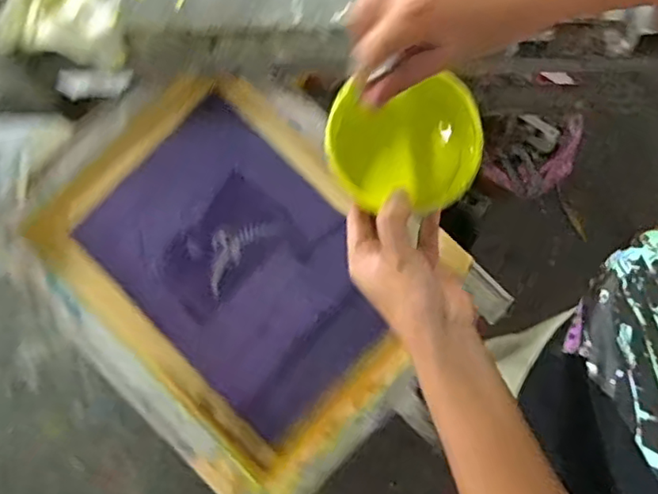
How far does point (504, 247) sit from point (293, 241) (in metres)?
0.863

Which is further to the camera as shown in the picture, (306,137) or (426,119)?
(306,137)

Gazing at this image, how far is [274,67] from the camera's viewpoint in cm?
70.6

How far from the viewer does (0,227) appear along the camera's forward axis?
771 millimetres

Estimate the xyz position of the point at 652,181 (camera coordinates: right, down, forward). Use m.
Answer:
(0.770, -0.154, 1.334)

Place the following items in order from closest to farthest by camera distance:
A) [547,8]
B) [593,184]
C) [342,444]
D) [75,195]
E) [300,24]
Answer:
1. [547,8]
2. [300,24]
3. [342,444]
4. [75,195]
5. [593,184]

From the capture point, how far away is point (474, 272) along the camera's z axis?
0.677 meters

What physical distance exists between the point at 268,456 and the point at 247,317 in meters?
0.157

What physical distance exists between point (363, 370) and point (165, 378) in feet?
0.732

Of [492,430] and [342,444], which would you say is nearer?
[492,430]

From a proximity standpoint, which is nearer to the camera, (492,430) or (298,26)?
(492,430)

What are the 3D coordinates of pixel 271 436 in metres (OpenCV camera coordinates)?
(-0.059, 0.211, 0.724)

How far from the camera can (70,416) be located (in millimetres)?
1478

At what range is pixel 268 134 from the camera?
0.735 m

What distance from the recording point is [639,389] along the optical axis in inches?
13.55

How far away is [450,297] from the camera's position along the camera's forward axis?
451 millimetres

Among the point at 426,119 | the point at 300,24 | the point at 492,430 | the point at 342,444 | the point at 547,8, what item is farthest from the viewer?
the point at 342,444

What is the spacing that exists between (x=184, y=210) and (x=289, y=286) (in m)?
0.162

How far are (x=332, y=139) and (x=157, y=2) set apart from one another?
1.063 ft

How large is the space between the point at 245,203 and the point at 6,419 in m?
1.212

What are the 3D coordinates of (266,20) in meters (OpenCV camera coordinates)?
(-0.063, -0.239, 0.637)

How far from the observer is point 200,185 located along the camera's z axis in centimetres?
77.8

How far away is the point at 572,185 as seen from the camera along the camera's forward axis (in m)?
1.389
